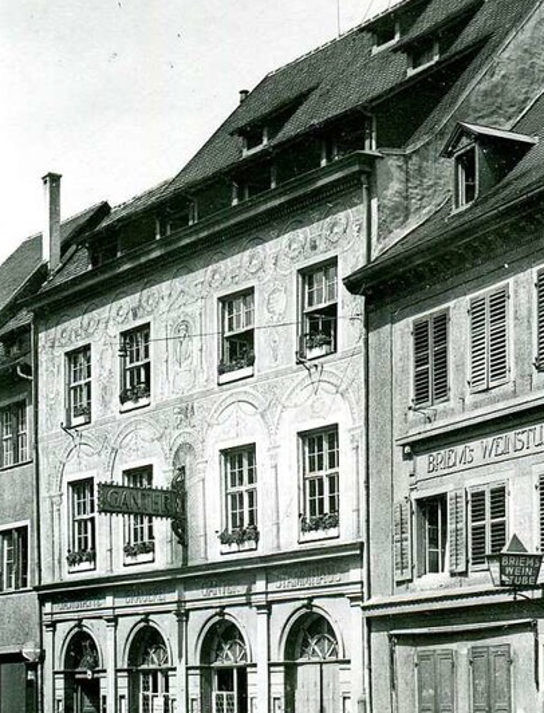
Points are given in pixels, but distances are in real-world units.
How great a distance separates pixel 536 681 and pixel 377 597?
3.57 metres

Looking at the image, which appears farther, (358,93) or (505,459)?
(358,93)

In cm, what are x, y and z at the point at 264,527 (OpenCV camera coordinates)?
(-11, 249, 2438)

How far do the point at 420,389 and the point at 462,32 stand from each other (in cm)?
604

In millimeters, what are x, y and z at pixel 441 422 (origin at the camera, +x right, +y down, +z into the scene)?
(2166, 848, 21355)

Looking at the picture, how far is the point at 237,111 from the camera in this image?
18.3 metres

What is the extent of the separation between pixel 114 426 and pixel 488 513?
643 centimetres

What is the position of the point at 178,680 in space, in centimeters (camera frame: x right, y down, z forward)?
(-145, 503, 2605)

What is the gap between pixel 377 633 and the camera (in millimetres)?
23056

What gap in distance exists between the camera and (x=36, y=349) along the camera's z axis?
2466 centimetres

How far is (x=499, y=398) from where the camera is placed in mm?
20115

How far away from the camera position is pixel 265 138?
26785 mm

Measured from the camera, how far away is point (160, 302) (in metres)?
25.4

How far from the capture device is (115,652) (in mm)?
26320

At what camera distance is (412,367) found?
22.0 meters

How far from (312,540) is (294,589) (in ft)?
3.19

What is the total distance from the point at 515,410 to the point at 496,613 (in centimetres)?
258

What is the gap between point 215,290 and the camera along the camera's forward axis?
82.5 feet

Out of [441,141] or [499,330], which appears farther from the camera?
[441,141]

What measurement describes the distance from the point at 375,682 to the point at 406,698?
0.80 m
